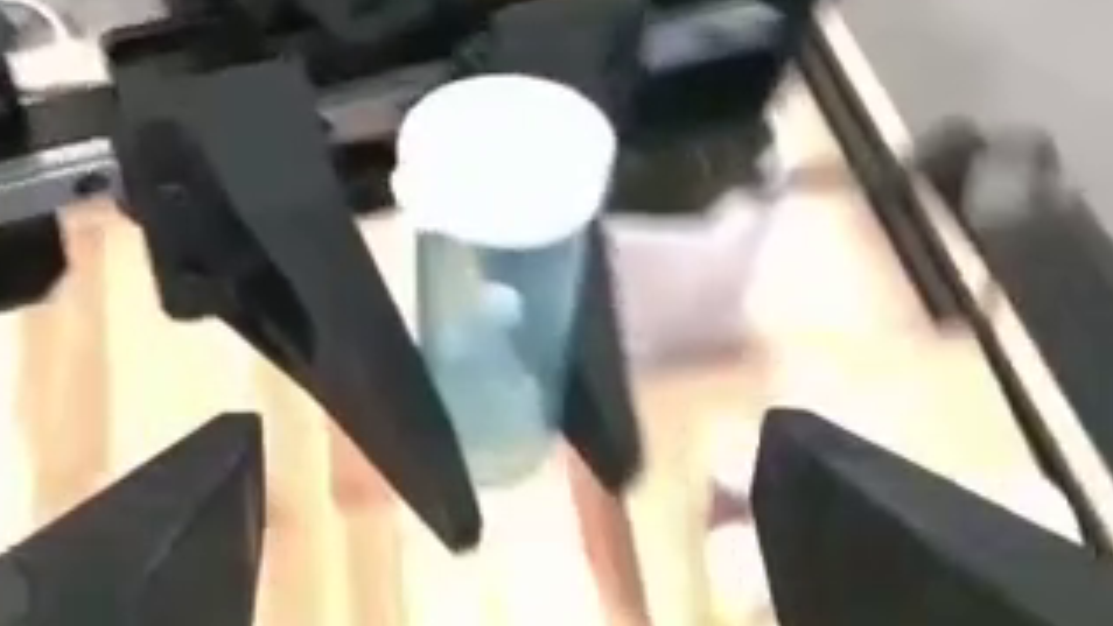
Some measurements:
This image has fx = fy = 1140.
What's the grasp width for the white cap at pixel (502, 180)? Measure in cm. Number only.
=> 2.8
